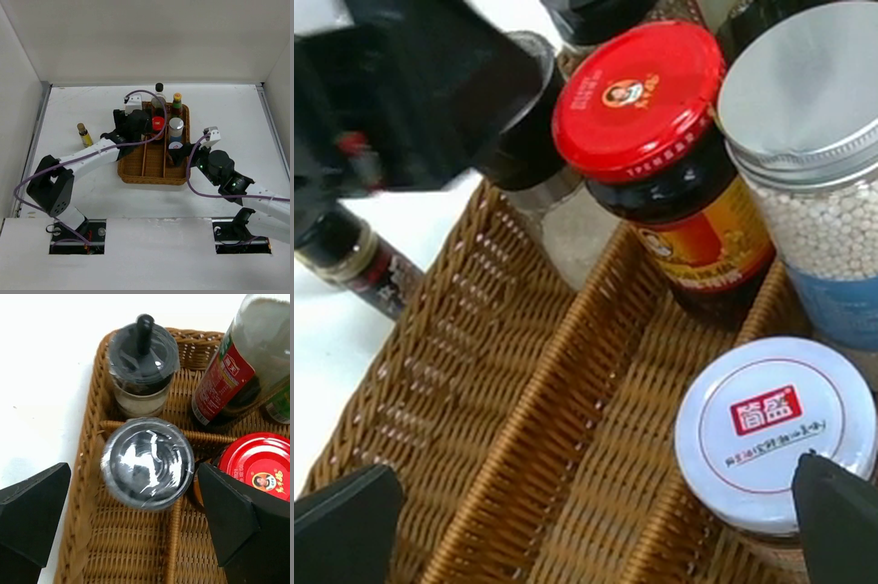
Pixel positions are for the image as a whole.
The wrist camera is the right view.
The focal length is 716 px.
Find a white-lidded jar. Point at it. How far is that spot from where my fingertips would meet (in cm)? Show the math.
Where the fingertips would meet: pixel (594, 475), depth ≈ 14.9 cm
White-lidded jar: pixel (778, 436), depth ≈ 21.3 cm
Ahead = object depth - fingertip depth = 21.3 - 14.9 = 6.4 cm
Right of the fingertips ≈ 5.3 cm
Down from the fingertips ≈ -0.4 cm
Distance = √(ahead² + right² + down²) = √(6.4² + 5.3² + (-0.4)²) = 8.3 cm
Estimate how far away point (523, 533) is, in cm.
33.6
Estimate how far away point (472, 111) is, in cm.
23.7
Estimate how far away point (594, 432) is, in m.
0.36
